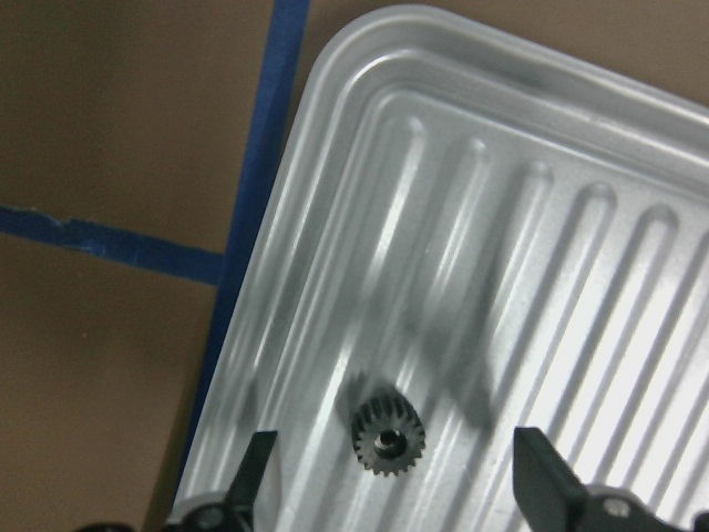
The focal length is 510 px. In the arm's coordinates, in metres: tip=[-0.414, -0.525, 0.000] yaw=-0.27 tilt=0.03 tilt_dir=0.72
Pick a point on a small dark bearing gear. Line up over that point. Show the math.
Small dark bearing gear: at (388, 429)
Where the gripper would land: (394, 453)
Error right in the image ≈ -0.002 m
Error up in the image ≈ 0.012 m
Image right, in the arm's axes = (cos(yaw), sin(yaw)) = (cos(-0.27), sin(-0.27)) = (0.964, -0.267)
Image up, in the arm's axes = (-sin(yaw), cos(yaw)) = (0.267, 0.964)
Move = error right * image right + error up * image up = -0.002 * (0.964, -0.267) + 0.012 * (0.267, 0.964) = (0.001, 0.012) m
Goal = tip + move = (-0.414, -0.525) + (0.001, 0.012) = (-0.413, -0.513) m
Length of the move = sqrt(0.001^2 + 0.012^2) = 0.012 m
Lined up before the move (within 0.02 m)? 0.012 < 0.02, so yes
